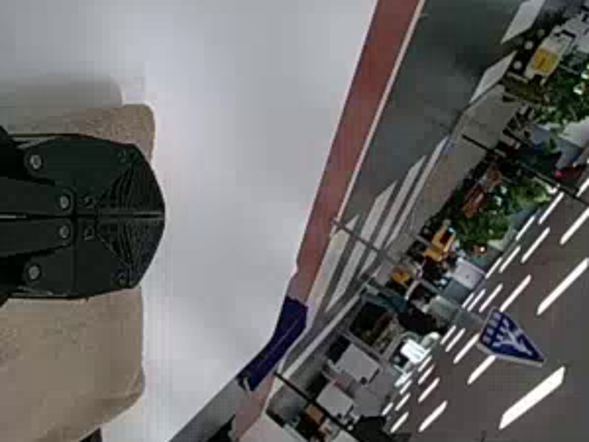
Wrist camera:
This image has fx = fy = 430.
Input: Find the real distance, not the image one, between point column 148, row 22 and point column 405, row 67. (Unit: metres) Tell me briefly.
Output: The distance is about 3.185 m.
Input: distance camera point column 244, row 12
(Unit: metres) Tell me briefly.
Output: The depth is 0.347 m.
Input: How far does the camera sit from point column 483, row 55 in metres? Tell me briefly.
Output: Point column 483, row 55 sits about 5.030 m away.
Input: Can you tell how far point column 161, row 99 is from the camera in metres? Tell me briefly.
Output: Point column 161, row 99 sits about 0.329 m away.
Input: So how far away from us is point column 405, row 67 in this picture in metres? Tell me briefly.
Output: 3.151 m or so.
